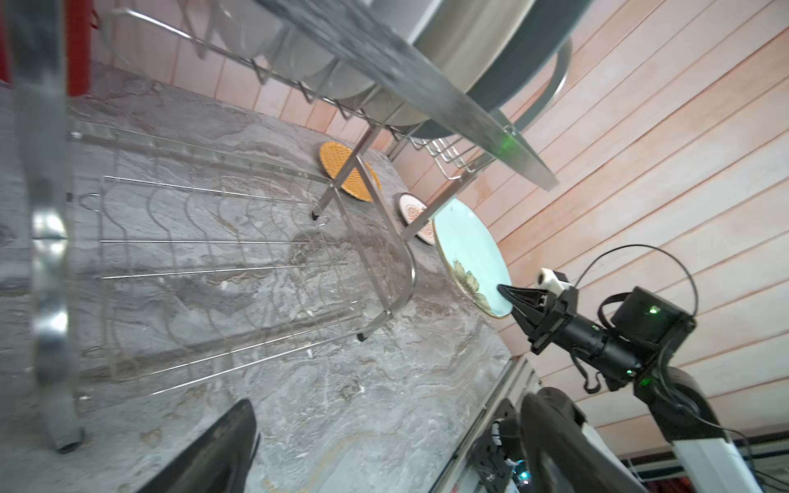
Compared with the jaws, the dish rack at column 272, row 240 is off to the left.
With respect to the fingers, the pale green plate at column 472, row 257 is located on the right.
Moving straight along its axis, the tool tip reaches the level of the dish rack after 33.8 cm.
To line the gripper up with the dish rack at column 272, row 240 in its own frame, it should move 17.3 cm to the left and 8.9 cm down.
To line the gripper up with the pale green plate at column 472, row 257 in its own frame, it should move 14.8 cm to the right and 12.1 cm down.
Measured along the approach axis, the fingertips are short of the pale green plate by 34.2 cm.
